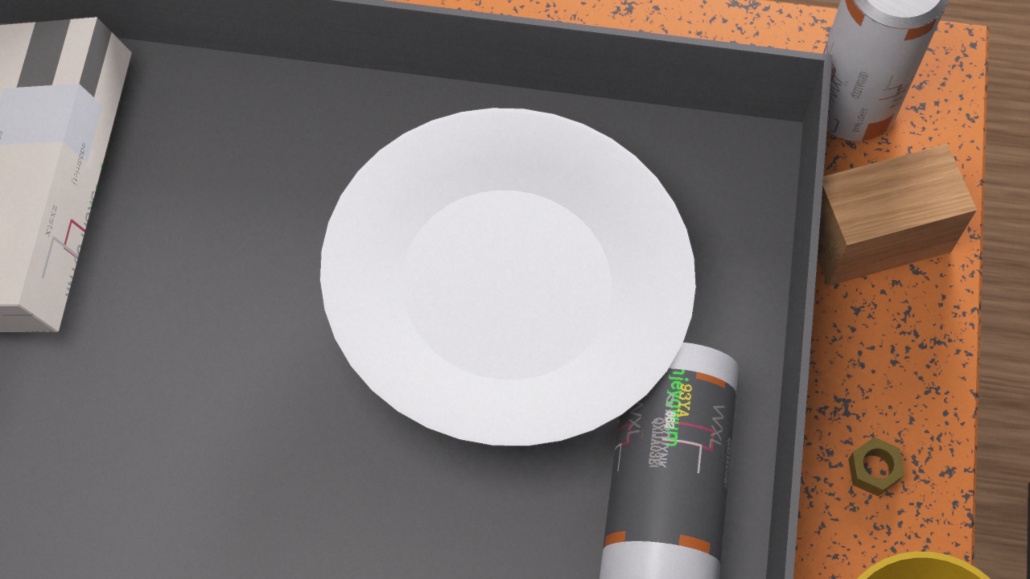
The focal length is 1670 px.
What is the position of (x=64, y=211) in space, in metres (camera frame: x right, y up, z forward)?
(-0.245, 0.043, 0.908)

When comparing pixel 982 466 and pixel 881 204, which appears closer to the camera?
pixel 881 204

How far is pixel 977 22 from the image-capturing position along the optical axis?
2074mm

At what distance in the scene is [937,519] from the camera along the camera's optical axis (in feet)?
2.95

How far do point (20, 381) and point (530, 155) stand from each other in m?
0.31

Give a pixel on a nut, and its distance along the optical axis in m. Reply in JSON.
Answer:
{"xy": [883, 453], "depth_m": 0.903}

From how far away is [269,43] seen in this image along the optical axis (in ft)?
3.24

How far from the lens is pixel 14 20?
3.300 feet

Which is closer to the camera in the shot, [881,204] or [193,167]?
[881,204]

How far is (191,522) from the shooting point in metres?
0.89

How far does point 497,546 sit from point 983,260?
1211 millimetres

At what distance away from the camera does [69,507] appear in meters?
0.90

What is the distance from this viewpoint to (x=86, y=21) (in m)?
0.94

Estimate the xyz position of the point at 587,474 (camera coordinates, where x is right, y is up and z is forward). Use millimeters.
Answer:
(39, -100, 904)

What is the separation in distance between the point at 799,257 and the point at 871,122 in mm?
102

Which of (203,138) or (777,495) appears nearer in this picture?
(777,495)

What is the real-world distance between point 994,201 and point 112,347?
1322 millimetres

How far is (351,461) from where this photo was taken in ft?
2.97

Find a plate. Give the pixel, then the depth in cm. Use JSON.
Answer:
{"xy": [508, 277], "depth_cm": 89.6}
